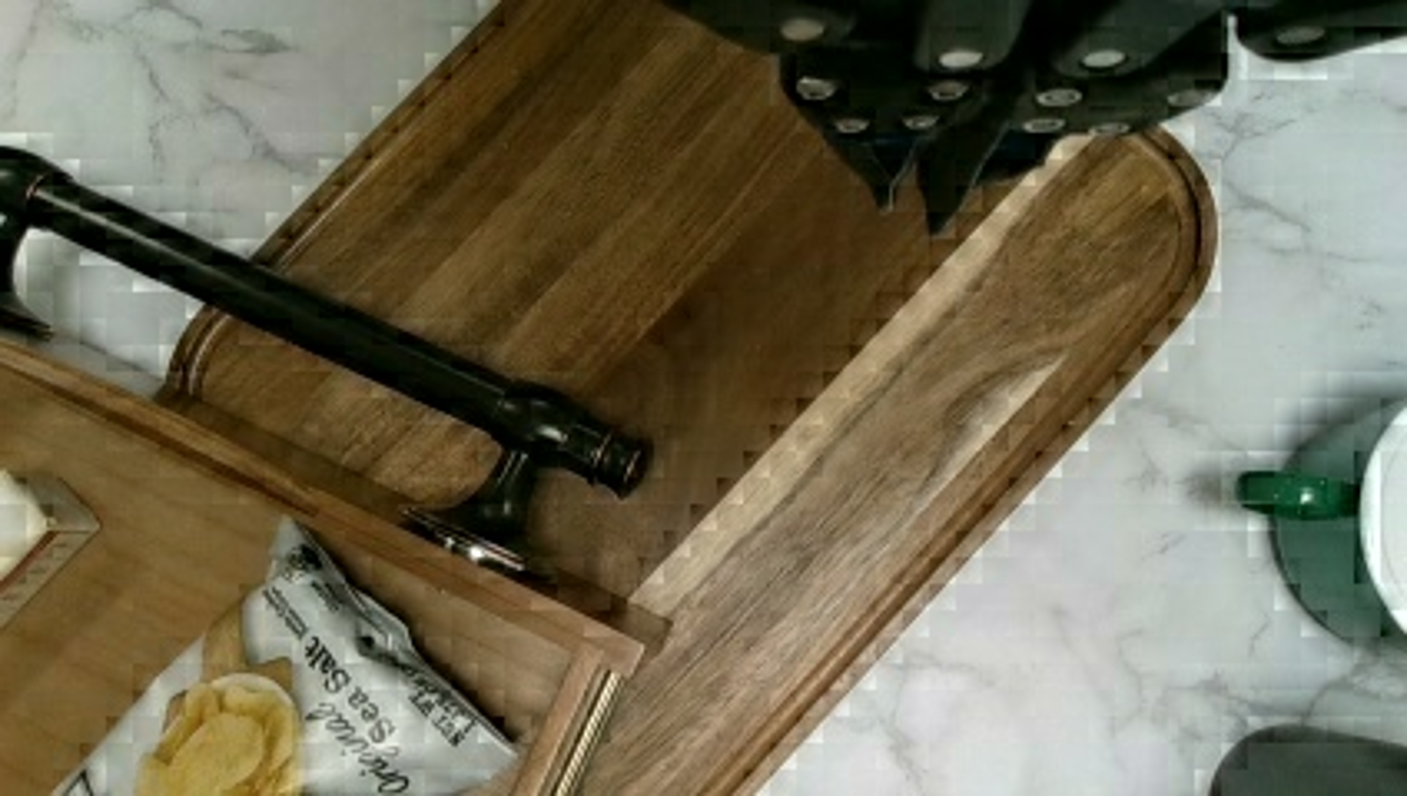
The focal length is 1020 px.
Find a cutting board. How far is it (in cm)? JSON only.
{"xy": [592, 217], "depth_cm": 45.1}
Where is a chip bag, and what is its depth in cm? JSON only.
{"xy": [300, 704], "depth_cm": 36.1}
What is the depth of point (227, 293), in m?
0.38
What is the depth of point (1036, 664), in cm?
42.4
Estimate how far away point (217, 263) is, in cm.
38.5
